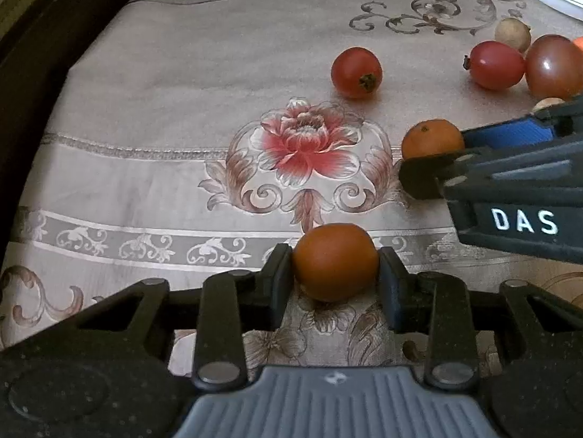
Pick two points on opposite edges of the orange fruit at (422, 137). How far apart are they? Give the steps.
Physical span ≈ 2.8 cm
Opposite edges: (402, 141), (460, 132)
Apparent span = √((460 − 402)² + (141 − 132)²) = 59 px
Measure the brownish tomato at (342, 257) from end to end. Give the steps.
Physical span ≈ 3.2 cm
Opposite edges: (296, 279), (373, 243)
Apparent span = √((373 − 296)² + (279 − 243)²) = 85 px
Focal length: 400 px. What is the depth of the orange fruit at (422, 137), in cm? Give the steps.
Depth = focal length × physical span / apparent span = 400 × 2.8 / 59 = 19.0 cm
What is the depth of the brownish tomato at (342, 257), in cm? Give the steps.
Depth = focal length × physical span / apparent span = 400 × 3.2 / 85 = 15.1 cm
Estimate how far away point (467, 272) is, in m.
0.166
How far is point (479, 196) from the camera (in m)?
0.098
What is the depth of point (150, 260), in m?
0.166
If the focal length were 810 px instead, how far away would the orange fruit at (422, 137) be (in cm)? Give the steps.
Depth = focal length × physical span / apparent span = 810 × 2.8 / 59 = 38.4 cm
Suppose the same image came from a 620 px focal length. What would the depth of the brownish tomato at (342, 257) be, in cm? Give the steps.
Depth = focal length × physical span / apparent span = 620 × 3.2 / 85 = 23.3 cm
